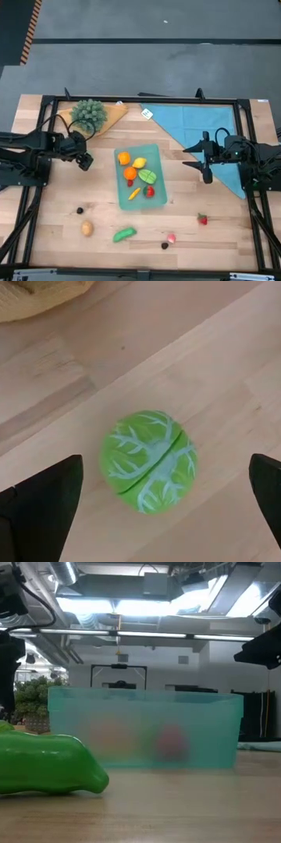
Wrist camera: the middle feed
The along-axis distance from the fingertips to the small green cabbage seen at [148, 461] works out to 0.7 centimeters.
